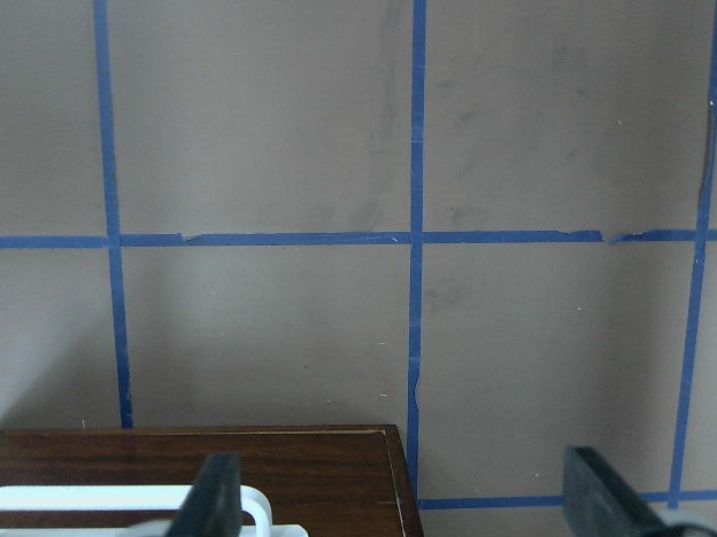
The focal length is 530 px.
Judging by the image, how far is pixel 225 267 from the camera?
1.431ft

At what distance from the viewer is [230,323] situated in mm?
444

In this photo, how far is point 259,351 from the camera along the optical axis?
1.471ft

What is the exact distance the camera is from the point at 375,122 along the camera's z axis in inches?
16.56

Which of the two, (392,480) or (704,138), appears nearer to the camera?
(392,480)

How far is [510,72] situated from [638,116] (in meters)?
0.11

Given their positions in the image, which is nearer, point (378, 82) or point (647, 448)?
point (378, 82)

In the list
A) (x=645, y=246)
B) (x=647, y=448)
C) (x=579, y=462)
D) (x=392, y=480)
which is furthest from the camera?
(x=647, y=448)

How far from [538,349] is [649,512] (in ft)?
1.17

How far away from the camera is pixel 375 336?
449 millimetres

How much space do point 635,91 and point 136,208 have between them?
411 millimetres

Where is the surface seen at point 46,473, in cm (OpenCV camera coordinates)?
(-22.8, 15.0, 38.9)

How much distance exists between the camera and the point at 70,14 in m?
0.40

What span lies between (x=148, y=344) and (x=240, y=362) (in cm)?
7.7

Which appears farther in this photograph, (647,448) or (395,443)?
(647,448)

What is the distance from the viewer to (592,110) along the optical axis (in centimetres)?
42.3

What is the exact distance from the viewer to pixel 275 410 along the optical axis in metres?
0.46

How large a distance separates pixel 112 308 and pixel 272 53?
244 millimetres

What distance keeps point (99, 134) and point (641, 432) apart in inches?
20.51

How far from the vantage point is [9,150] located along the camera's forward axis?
417 mm

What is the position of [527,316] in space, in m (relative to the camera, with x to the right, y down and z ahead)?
(0.143, 0.040, 0.449)

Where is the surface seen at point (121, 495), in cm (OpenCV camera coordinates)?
(-13.0, 12.5, 29.3)

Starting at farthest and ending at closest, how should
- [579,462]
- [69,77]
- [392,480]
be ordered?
[69,77], [392,480], [579,462]
